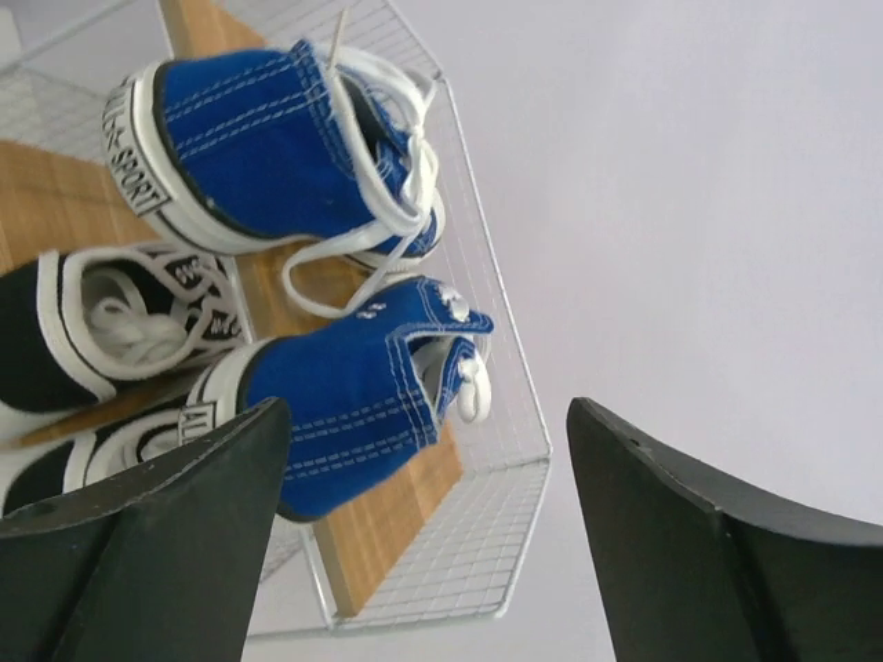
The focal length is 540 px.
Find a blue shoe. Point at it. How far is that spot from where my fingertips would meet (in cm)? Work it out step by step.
Where the fingertips would meet: at (427, 409), depth ≈ 14.9 cm
Blue shoe: at (240, 152), depth ≈ 16.9 cm
Forward = object depth − fingertip depth = 16.9 − 14.9 = 2.0 cm
Right of the fingertips ≈ -6.0 cm
Down from the fingertips ≈ -7.8 cm
Distance = √(forward² + right² + down²) = √(2.0² + (-6.0)² + (-7.8)²) = 10.0 cm
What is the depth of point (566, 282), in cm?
45.6
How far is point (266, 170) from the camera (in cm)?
17.5
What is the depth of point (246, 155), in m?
0.170
